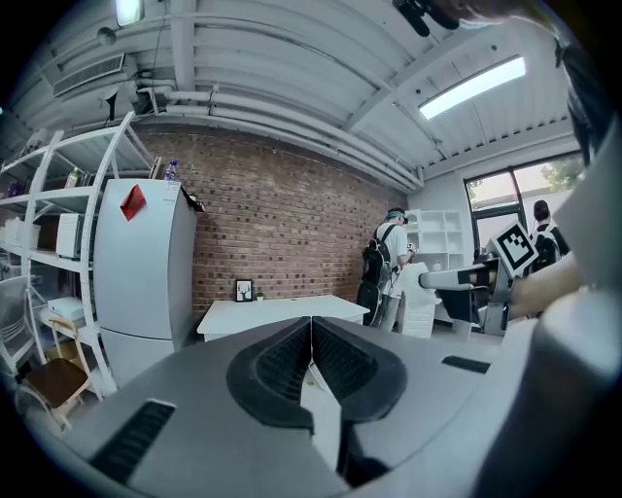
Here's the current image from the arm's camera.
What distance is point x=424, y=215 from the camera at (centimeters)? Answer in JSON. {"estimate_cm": 207.3}
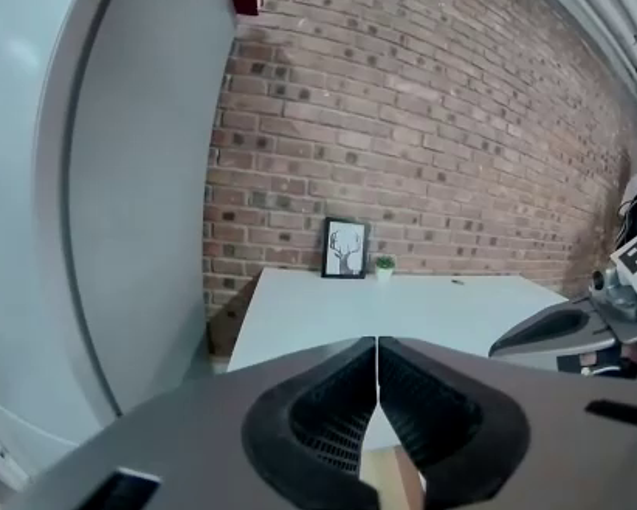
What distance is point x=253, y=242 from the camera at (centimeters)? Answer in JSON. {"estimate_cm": 79.6}
